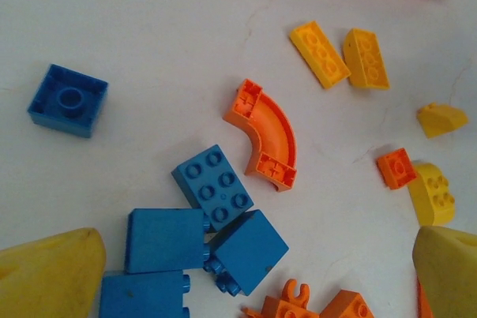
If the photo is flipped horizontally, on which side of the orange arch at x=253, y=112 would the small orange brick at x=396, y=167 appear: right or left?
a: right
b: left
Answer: b
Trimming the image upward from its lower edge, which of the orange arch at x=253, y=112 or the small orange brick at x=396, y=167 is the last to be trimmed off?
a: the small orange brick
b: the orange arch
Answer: b
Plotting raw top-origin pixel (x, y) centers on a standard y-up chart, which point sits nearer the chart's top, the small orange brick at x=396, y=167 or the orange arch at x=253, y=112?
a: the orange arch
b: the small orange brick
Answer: b
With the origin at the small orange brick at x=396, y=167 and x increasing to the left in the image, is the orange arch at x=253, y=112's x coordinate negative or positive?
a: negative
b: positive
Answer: b
